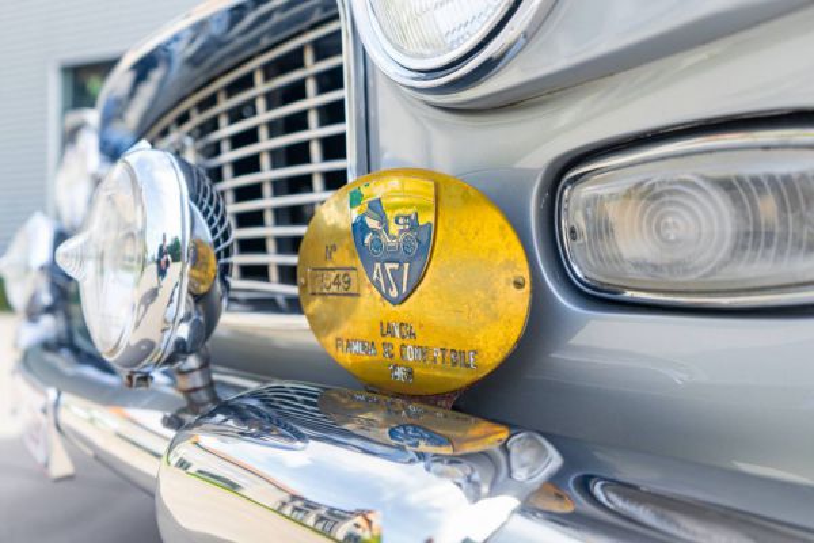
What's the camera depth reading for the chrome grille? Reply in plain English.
From the viewpoint of this photo, the chrome grille is 25.2 inches away.

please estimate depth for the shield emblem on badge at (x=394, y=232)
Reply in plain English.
The range from the camera to the shield emblem on badge at (x=394, y=232) is 18.4 inches.

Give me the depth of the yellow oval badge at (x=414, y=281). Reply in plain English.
The estimated depth of the yellow oval badge at (x=414, y=281) from the camera is 18.2 inches.

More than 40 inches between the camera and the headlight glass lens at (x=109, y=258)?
No

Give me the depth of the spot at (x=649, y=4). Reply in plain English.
The scene depth at the spot at (x=649, y=4) is 14.8 inches.

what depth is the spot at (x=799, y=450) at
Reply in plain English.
The spot at (x=799, y=450) sits 15.3 inches from the camera.

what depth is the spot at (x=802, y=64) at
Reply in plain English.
The depth of the spot at (x=802, y=64) is 14.5 inches.

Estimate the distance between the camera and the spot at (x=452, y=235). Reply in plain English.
The estimated depth of the spot at (x=452, y=235) from the camera is 17.8 inches.

